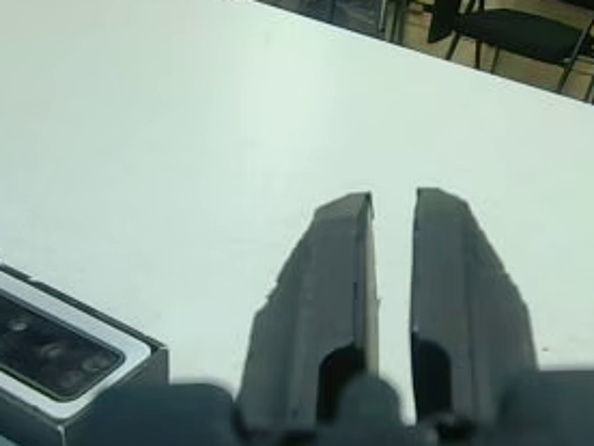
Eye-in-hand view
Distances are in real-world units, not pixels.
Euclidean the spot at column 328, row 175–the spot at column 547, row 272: 0.155 m
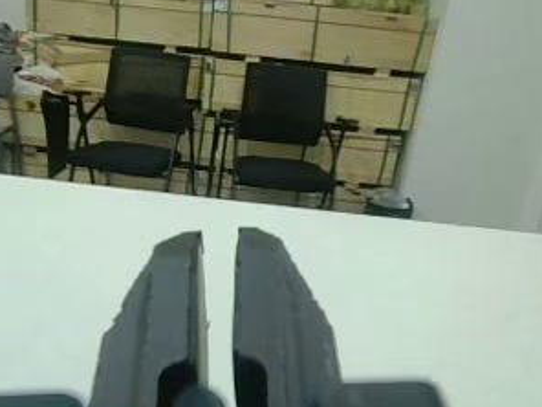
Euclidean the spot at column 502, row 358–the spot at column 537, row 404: 0.057 m
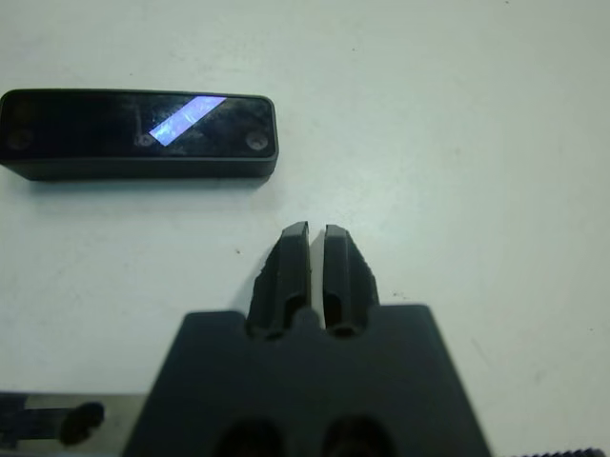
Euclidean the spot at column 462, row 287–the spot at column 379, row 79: 0.107 m
